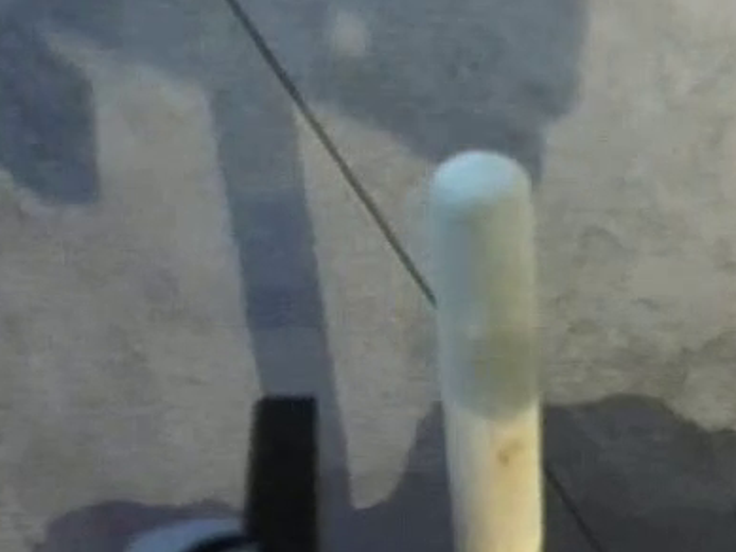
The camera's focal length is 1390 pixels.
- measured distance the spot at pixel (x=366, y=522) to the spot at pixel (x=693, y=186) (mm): 83
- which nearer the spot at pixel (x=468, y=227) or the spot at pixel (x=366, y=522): spot at pixel (x=468, y=227)
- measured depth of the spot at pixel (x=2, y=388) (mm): 237
